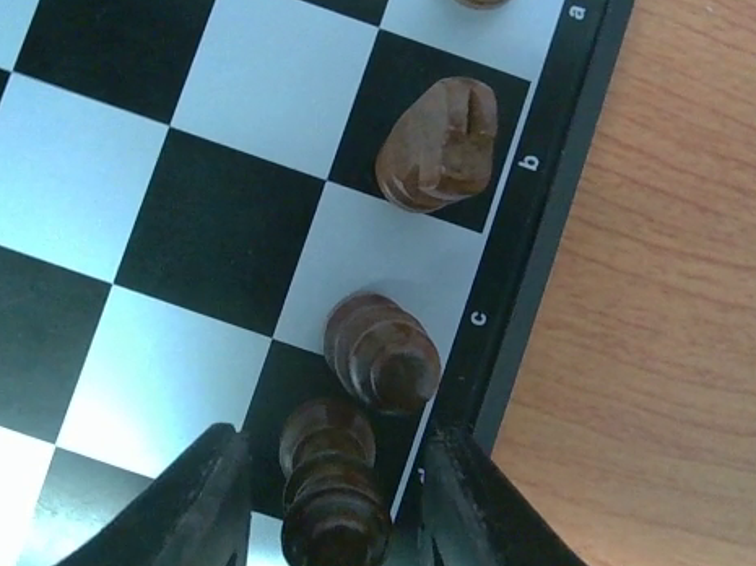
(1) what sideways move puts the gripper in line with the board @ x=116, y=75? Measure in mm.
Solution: 44 mm left, roughly.
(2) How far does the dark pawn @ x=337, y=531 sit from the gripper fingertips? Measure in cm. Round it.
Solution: Around 2 cm to the dark pawn @ x=337, y=531.
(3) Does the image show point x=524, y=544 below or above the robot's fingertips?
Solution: In the image, point x=524, y=544 is below the robot's fingertips.
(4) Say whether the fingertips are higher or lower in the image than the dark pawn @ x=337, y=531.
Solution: The fingertips are higher in the image.
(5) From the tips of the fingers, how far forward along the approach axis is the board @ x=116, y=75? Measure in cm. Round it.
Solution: 5 cm from the fingertips.
